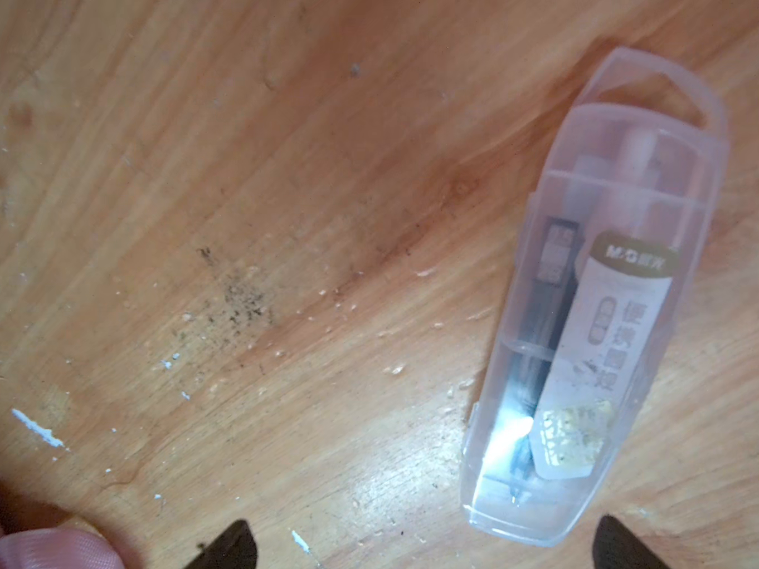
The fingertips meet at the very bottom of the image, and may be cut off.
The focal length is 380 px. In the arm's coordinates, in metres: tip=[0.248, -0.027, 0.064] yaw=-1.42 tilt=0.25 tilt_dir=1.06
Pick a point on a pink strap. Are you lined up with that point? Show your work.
Pink strap: pixel (64, 555)
Where the gripper would land: (447, 419)
Gap right in the picture ≈ -0.196 m
Gap up in the picture ≈ -0.091 m
Picture right, in the arm's axes = (cos(yaw), sin(yaw)) = (cos(-1.42), sin(-1.42)) = (0.150, -0.989)
Picture up, in the arm's axes = (-sin(yaw), cos(yaw)) = (0.989, 0.150)
Move = gap right * picture right + gap up * picture up = -0.196 * (0.150, -0.989) + (-0.091) * (0.989, 0.150) = (-0.119, 0.180) m
New position = tip + move = (0.248, -0.027) + (-0.119, 0.180) = (0.129, 0.153) m
Distance to move = sqrt((-0.119)^2 + 0.180^2) = 0.216 m
Lined up (within 0.02 m)? 0.216 >= 0.02, so no
